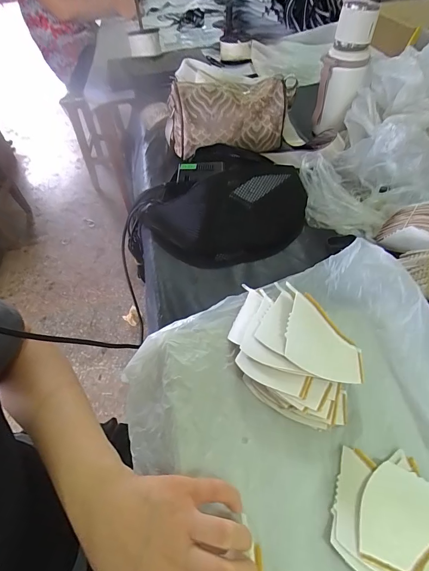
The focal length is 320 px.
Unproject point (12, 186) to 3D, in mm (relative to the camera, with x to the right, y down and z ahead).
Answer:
(-1080, -526, 1751)

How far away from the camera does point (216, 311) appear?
40.6 centimetres

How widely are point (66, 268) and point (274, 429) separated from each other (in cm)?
143.5

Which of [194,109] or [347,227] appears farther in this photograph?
[194,109]

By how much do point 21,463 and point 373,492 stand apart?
31.9 centimetres

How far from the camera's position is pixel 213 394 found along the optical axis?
0.33 m

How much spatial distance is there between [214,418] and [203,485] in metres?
0.07

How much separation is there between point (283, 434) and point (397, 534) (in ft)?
0.36

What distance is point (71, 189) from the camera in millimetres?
1890

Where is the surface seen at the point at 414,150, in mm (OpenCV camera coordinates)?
(306, -206, 494)

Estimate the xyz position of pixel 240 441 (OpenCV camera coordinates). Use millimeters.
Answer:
(25, 148, 303)

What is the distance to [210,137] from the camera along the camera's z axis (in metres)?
0.64

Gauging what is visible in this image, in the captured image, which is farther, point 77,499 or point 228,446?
point 228,446

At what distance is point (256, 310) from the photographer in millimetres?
377

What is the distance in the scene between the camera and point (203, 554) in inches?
8.67

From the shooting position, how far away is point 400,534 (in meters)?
0.24

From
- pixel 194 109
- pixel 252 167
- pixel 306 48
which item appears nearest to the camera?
pixel 252 167

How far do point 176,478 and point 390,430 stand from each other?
0.677 ft

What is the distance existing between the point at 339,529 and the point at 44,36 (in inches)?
76.52

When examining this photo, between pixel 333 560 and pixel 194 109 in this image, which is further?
pixel 194 109

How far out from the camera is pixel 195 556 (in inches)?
8.68

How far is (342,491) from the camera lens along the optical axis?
0.27m

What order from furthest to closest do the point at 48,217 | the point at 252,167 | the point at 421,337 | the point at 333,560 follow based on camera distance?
the point at 48,217 → the point at 252,167 → the point at 421,337 → the point at 333,560
